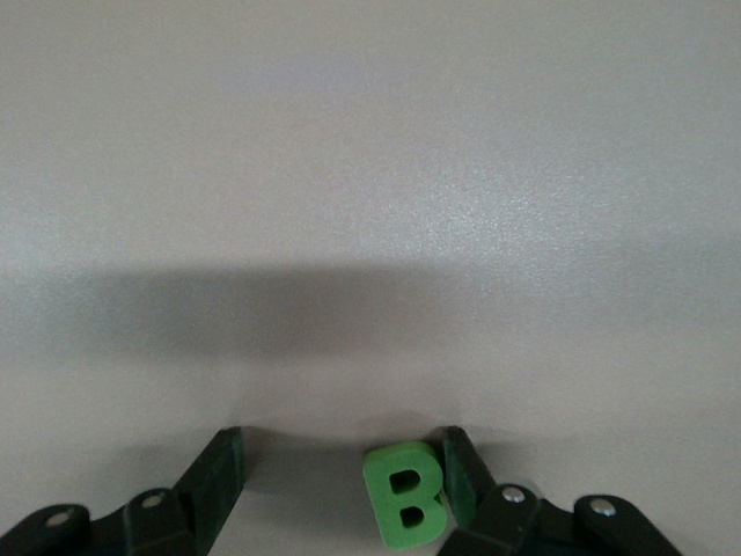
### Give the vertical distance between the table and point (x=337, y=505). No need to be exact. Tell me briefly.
Its height is 0 millimeters.

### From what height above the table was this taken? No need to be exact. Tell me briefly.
The camera is at 147 millimeters.

